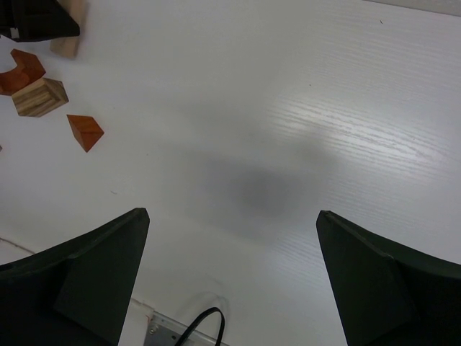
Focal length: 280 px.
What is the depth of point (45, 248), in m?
0.428
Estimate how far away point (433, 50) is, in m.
0.268
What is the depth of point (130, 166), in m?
0.370
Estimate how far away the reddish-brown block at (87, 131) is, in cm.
33.8
